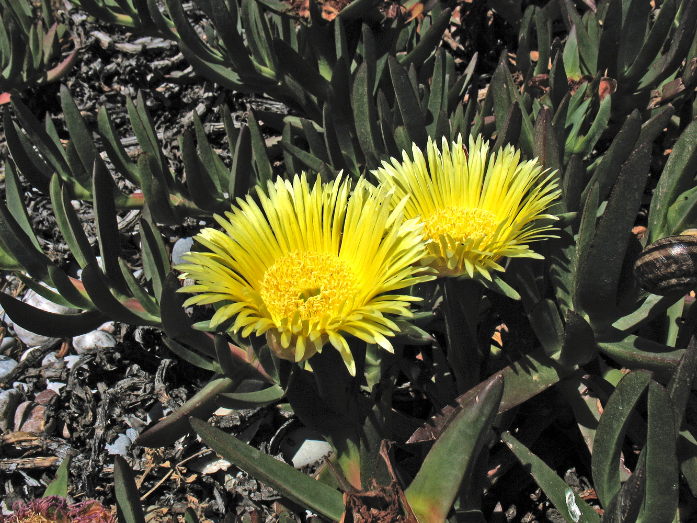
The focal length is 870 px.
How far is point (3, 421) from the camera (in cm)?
37.9
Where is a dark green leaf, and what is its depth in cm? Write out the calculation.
Location: (610, 238)
Edges: (587, 311), (646, 144)
Apparent size = sqrt((646 - 587)**2 + (311 - 144)**2) = 177 px
Real size ~ 5.5 cm
Distance = focal length * real size / apparent size = 870 * 5.5 / 177 = 27.0 cm
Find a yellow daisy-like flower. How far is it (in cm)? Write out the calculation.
Location: (310, 265)
Edges: (184, 276), (423, 253)
Apparent size = sqrt((423 - 184)**2 + (276 - 253)**2) = 240 px
Real size ~ 7.6 cm
Distance = focal length * real size / apparent size = 870 * 7.6 / 240 = 27.6 cm
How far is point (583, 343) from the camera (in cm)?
28.6
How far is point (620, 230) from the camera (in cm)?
26.4
